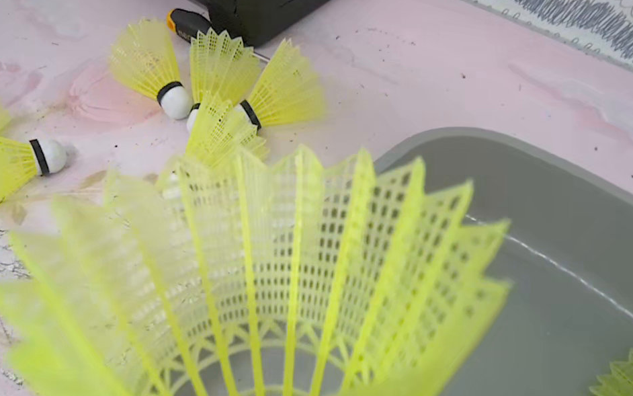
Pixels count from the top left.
The z-distance from the camera to the surface at [142, 89] is 39 cm.
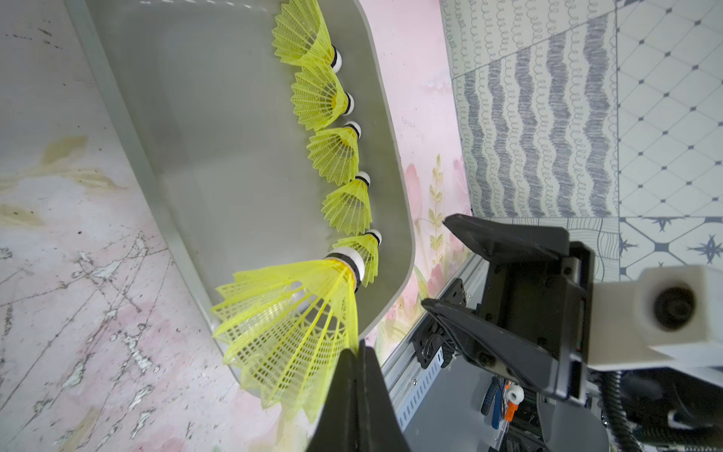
The z-distance from the camera to the surface at [156, 84] is 20 cm.
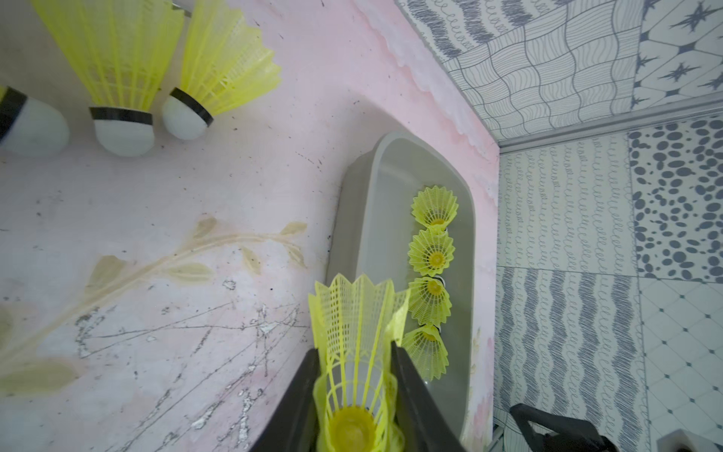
The z-distance from the camera to the surface at [656, 365] is 50 cm.
